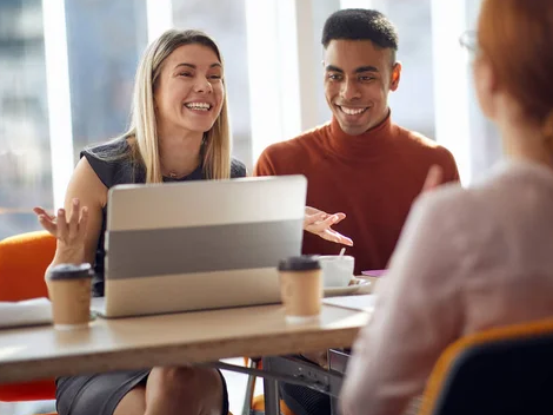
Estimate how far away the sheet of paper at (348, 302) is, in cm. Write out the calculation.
Edges: (322, 302), (374, 302)
True size ≈ 10.0 cm
Apparent size = 374 − 322 = 52 px
Focal length ≈ 1000 px
Distance = focal length × true size / apparent size = 1000 × 10.0 / 52 = 192.3 cm
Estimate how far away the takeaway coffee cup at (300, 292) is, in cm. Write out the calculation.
Edges: (298, 256), (306, 320)
True size ≈ 11.2 cm
Apparent size = √((306 − 298)² + (320 − 256)²) = 64 px
Distance = focal length × true size / apparent size = 1000 × 11.2 / 64 = 175.0 cm
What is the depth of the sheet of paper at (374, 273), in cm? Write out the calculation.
Edges: (361, 273), (385, 272)
True size ≈ 5.7 cm
Apparent size = √((385 − 361)² + (273 − 272)²) = 24 px
Distance = focal length × true size / apparent size = 1000 × 5.7 / 24 = 237.5 cm
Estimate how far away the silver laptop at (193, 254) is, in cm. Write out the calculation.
Edges: (104, 248), (302, 236)
True size ≈ 35.8 cm
Apparent size = √((302 − 104)² + (248 − 236)²) = 198 px
Distance = focal length × true size / apparent size = 1000 × 35.8 / 198 = 180.8 cm
